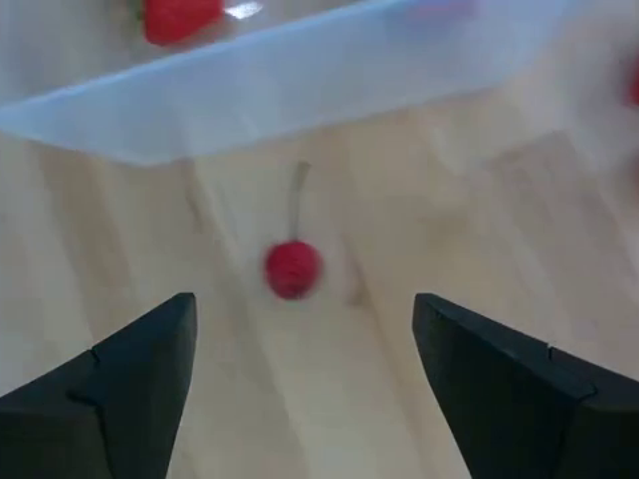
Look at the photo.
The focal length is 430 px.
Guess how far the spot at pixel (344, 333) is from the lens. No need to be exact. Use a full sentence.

Along the camera's viewing axis, the spot at pixel (344, 333) is 17 cm out.

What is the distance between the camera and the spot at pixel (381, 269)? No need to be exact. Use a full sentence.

The z-distance from the camera to the spot at pixel (381, 269) is 17 cm.

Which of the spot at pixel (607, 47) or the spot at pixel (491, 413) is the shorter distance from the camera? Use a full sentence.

Of the spot at pixel (607, 47) and the spot at pixel (491, 413), the camera is closer to the spot at pixel (491, 413).

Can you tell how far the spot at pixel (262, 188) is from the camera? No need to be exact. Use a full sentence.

The spot at pixel (262, 188) appears at a camera distance of 18 cm.

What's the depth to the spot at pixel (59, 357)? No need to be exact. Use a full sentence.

From where the picture was taken, the spot at pixel (59, 357) is about 18 cm away.

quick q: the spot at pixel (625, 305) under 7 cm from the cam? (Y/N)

N

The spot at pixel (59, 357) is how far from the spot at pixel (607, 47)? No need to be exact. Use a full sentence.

The estimated distance from the spot at pixel (59, 357) to the spot at pixel (607, 47) is 25 cm.

